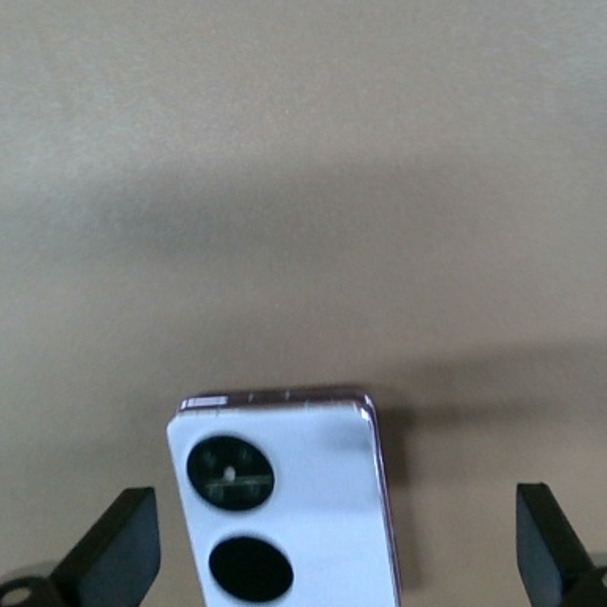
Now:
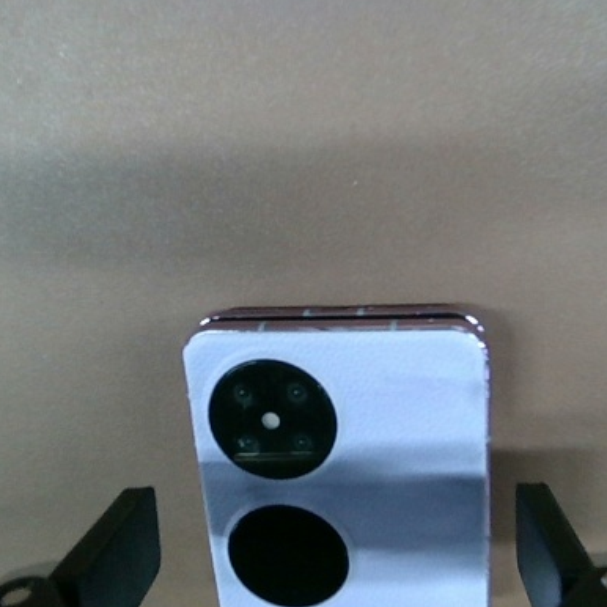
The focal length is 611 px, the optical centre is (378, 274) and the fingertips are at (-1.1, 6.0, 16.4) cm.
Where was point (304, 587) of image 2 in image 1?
[264, 591]
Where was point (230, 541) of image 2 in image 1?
[209, 561]
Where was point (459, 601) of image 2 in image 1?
[375, 600]
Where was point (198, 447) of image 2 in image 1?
[182, 495]
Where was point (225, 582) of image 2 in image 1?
[209, 590]
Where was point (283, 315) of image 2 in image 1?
[235, 399]
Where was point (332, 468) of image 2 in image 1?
[275, 508]
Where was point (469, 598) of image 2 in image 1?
[381, 598]
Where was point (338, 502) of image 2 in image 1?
[281, 531]
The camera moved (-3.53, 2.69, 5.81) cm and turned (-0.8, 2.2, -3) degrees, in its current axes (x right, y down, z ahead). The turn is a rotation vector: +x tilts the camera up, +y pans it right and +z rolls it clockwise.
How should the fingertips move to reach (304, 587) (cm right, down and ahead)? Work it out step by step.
Same point in image 1: (264, 591)
Lens distortion: small
Without the rotation = (264, 591) rotated by (0.8, -2.2, 3) degrees = (224, 576)
Disparity in x = 224 − 304 = -80 px
Pixels from centre = 224 − 378 = -154 px
Depth = (focal length × move right − pixels from centre × move ahead) ÷ disparity = (611 × (-3.53) − (-154) × 5.81) ÷ (-80) = (-2156.83 − (-894.74)) ÷ (-80) = -1262.09 ÷ (-80) = 15.8 cm
Right of the camera = (x − centre x) × depth ÷ focal length = (304 − 378) × 15.8 ÷ 611 = -1.9 cm
Down from the camera = (y − centre y) × depth ÷ focal length = (587 − 274) × 15.8 ÷ 611 = 8.1 cm
Offset = (right, down, depth) − fingertips = (-1.9, 8.1, 15.8) − (-1.1, 6.0, 16.4) = (-0.8, 2.1, -0.6) cm
Would closing now pinch that exact spot? no
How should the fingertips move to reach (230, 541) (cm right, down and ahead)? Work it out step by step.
Same point in image 1: (209, 561)
Lens distortion: small
Without the rotation = (209, 561) rotated by (0.8, -2.2, 3) degrees = (170, 544)
Disparity in x = 170 − 230 = -60 px
Pixels from centre = 170 − 378 = -208 px
Depth = (focal length × move right − pixels from centre × move ahead) ÷ disparity = (611 × (-3.53) − (-208) × 5.81) ÷ (-60) = (-2156.83 − (-1208.48)) ÷ (-60) = -948.35 ÷ (-60) = 15.8 cm
Right of the camera = (x − centre x) × depth ÷ focal length = (230 − 378) × 15.8 ÷ 611 = -3.8 cm
Down from the camera = (y − centre y) × depth ÷ focal length = (541 − 274) × 15.8 ÷ 611 = 6.9 cm
Offset = (right, down, depth) − fingertips = (-3.8, 6.9, 15.8) − (-1.1, 6.0, 16.4) = (-2.7, 0.9, -0.6) cm
Would closing now pinch that exact spot? maybe
